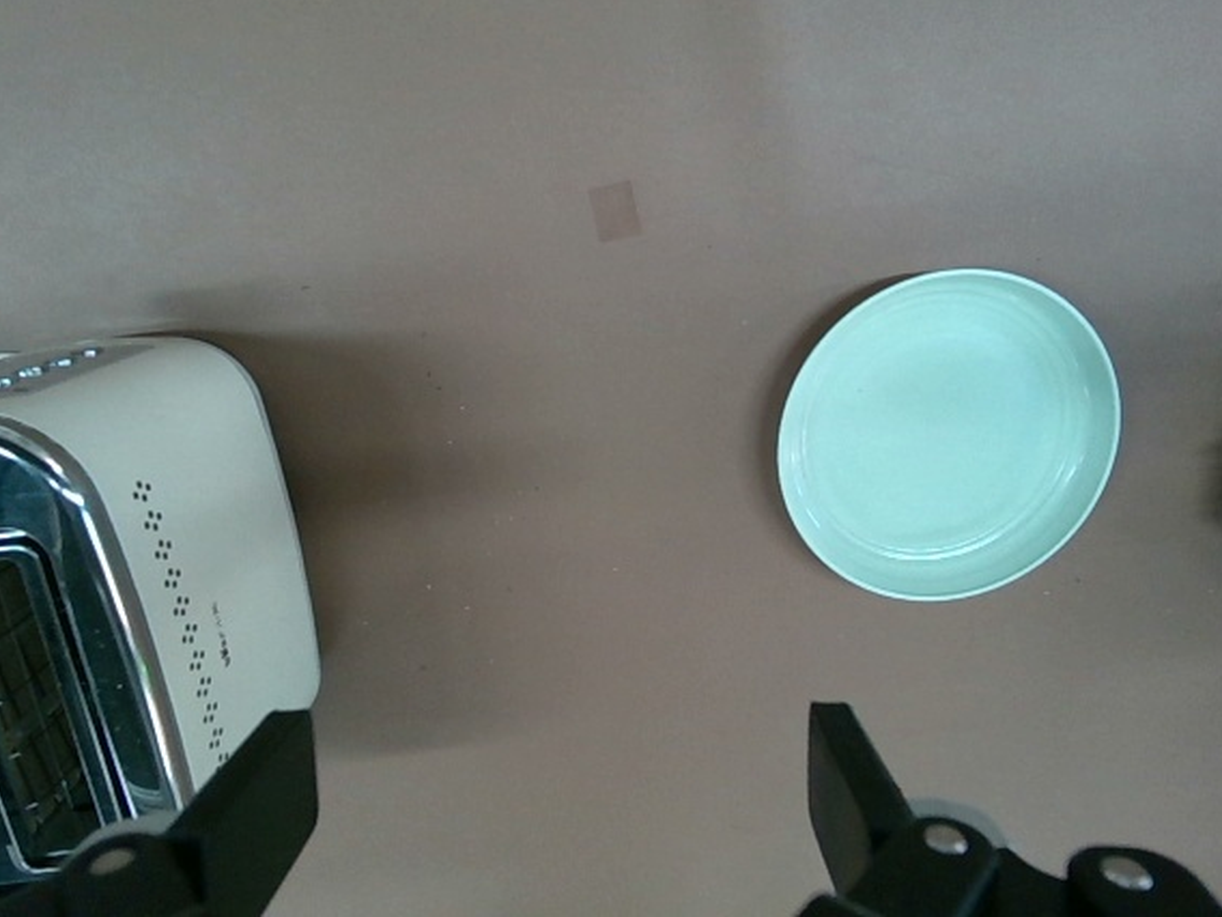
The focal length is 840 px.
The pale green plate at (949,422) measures 19.8 cm across.
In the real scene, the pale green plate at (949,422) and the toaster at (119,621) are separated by 42.9 cm, point to point.
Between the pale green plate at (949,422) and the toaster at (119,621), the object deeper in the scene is the pale green plate.
